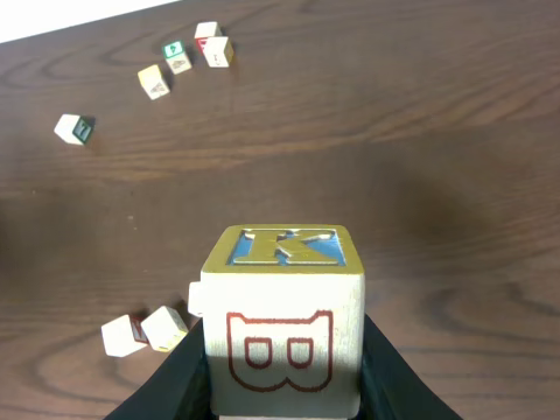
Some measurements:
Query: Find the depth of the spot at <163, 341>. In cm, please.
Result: Somewhere near 36.4 centimetres.
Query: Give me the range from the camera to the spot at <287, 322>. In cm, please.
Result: I'd say 7.4 centimetres.
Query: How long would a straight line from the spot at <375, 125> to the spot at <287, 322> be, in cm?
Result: Around 41.6 centimetres.
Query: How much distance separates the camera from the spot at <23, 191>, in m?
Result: I'd estimate 0.522 metres.
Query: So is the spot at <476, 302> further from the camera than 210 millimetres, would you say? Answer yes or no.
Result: yes
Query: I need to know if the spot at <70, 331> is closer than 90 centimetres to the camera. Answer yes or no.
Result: yes
